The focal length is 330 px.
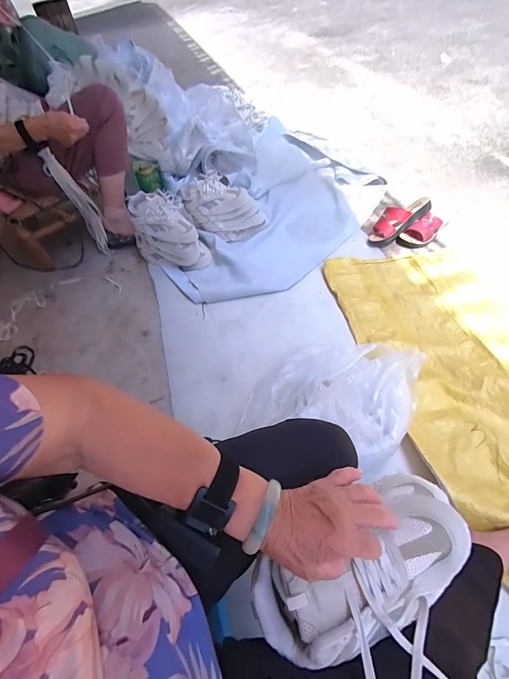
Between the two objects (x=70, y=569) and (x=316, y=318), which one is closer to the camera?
(x=70, y=569)

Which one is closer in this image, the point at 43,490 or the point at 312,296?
the point at 43,490

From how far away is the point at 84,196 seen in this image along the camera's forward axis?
110.2cm

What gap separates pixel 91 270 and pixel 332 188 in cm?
97.7

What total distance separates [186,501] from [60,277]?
3.990ft

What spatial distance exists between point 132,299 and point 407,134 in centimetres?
154.2

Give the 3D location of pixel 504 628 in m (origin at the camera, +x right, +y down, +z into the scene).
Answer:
(0.445, 0.514, 0.592)

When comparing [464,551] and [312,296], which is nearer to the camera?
[464,551]

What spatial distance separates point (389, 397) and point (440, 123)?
166.9 cm

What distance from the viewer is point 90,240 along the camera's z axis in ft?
4.15

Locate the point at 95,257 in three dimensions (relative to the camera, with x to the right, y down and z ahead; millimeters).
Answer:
(-595, -309, 1247)

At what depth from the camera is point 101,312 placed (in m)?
1.10

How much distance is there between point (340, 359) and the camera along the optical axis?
2.488ft

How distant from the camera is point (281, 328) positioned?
970 millimetres

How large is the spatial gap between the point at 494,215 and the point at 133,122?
52.55 inches

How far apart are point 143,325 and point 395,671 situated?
96.3cm

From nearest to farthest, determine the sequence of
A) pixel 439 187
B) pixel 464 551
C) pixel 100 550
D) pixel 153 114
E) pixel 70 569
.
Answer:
1. pixel 70 569
2. pixel 100 550
3. pixel 464 551
4. pixel 153 114
5. pixel 439 187

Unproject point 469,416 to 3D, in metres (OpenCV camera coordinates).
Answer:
(0.502, 0.179, 0.779)

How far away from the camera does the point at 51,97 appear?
40.10 inches

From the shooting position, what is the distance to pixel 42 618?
17.5 centimetres

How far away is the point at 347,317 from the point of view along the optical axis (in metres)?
0.98

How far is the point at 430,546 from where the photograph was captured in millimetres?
335

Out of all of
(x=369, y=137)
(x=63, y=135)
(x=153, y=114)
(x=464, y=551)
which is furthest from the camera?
(x=369, y=137)
